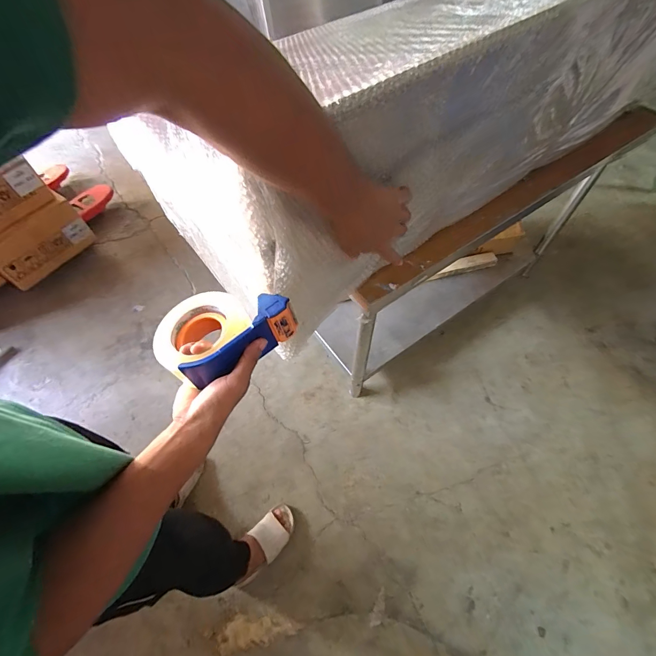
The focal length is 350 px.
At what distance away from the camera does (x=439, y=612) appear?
1025 millimetres

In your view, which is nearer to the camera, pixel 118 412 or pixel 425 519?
pixel 425 519

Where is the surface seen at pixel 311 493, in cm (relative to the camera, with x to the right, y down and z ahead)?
(-5.6, 57.2, 120.5)

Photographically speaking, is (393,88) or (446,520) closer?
(393,88)

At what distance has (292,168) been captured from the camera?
11.39 inches

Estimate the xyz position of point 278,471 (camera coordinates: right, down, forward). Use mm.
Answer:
(-175, 505, 1232)

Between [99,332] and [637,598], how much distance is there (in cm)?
219.1

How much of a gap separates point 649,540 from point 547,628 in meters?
0.48

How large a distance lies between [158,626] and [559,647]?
111.8 cm

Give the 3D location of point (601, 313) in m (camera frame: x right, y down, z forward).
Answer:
(1.241, -0.064, 1.587)

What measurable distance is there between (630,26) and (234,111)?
2.597ft

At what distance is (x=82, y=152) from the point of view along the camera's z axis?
226.8 cm

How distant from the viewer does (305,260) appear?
465 mm

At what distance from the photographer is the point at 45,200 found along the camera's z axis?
149.9 cm

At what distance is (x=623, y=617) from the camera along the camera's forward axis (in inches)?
41.75

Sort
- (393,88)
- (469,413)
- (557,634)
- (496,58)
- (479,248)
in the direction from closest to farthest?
(393,88)
(496,58)
(557,634)
(469,413)
(479,248)

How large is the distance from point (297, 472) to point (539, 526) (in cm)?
82.3

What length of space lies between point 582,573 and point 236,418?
1.23 m

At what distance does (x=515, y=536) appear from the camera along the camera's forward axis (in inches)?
44.88

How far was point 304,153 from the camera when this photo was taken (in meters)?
0.28

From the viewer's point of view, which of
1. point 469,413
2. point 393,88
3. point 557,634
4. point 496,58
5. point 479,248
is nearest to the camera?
point 393,88

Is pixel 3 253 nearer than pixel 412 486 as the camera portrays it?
No

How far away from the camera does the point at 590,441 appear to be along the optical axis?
50.00 inches
